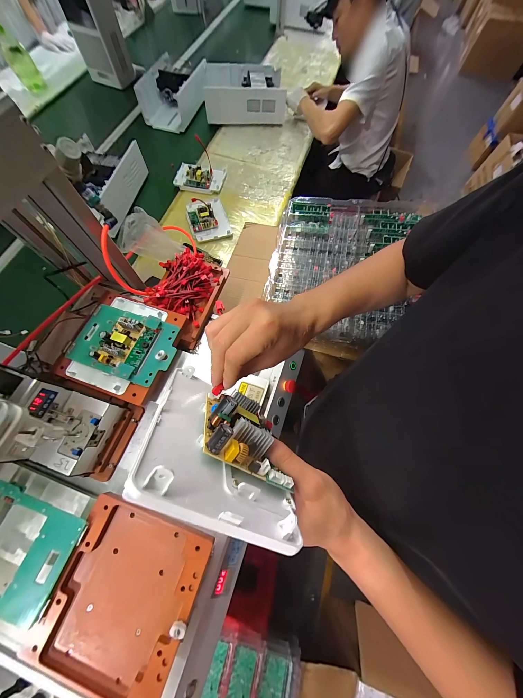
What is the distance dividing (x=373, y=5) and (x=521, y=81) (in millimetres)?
1722

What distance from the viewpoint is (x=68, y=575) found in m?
0.35

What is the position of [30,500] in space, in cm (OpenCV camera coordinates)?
(-35.7, 23.5, 36.7)

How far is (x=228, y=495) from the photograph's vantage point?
0.17 meters

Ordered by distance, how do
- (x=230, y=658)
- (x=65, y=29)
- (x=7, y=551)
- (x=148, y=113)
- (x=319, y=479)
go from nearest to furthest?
1. (x=319, y=479)
2. (x=7, y=551)
3. (x=230, y=658)
4. (x=148, y=113)
5. (x=65, y=29)

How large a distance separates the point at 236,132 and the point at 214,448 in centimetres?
135.6

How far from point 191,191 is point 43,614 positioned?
1.14 m

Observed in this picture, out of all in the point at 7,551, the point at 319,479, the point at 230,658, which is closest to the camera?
the point at 319,479

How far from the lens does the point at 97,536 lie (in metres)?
0.37

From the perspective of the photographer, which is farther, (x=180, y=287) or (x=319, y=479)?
(x=180, y=287)

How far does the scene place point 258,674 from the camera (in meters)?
0.65

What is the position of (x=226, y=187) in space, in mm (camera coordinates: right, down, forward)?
(-137, -636, 934)

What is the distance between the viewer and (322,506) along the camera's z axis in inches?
8.27

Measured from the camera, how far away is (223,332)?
0.23 metres

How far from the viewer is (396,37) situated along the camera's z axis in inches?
30.07

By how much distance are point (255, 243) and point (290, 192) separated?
337 millimetres

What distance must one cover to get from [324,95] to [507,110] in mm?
1524

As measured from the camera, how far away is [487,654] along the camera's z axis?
193mm

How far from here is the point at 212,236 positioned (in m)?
0.83

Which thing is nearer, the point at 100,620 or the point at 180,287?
the point at 100,620

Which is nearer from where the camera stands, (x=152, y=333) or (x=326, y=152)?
(x=152, y=333)

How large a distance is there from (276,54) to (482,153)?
1790 mm

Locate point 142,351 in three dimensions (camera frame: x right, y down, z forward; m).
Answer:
(-0.235, 0.005, 0.468)
